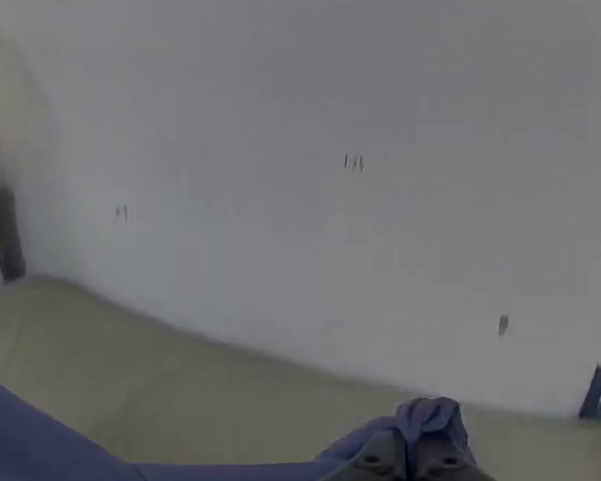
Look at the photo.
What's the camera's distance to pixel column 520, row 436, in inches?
approximately 27.5 inches
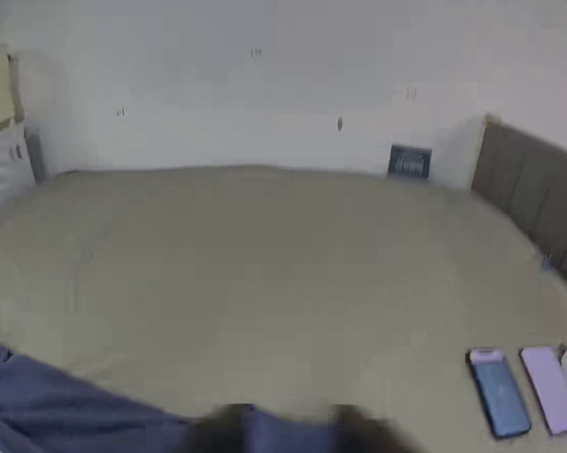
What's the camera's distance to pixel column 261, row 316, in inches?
approximately 17.2 inches
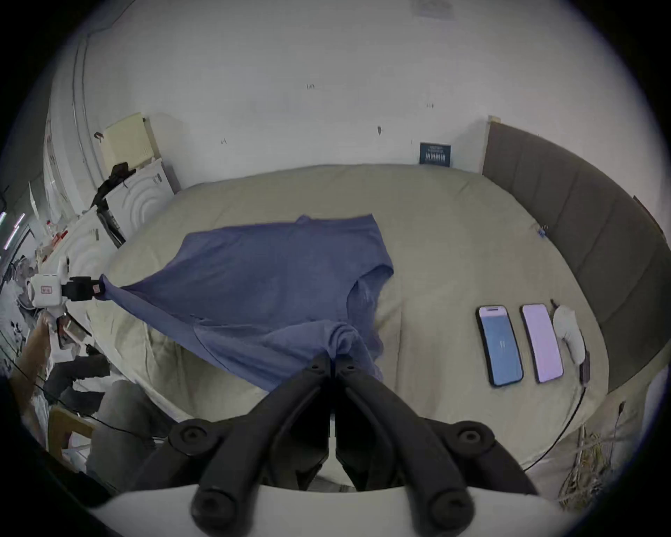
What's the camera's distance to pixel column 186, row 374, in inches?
approximately 10.4 inches
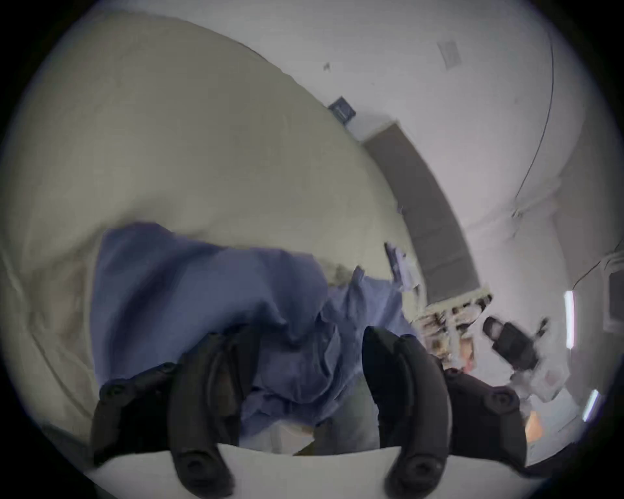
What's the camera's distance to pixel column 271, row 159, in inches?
approximately 9.3 inches
